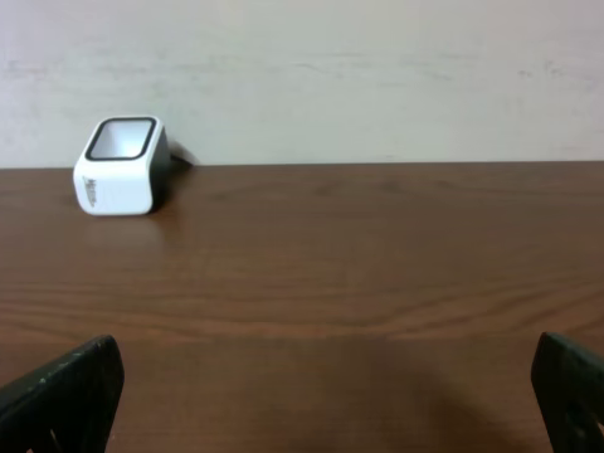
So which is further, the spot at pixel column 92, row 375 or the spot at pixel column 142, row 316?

spot at pixel column 142, row 316

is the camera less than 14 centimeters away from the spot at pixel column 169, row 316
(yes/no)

no

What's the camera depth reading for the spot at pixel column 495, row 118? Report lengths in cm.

55.5

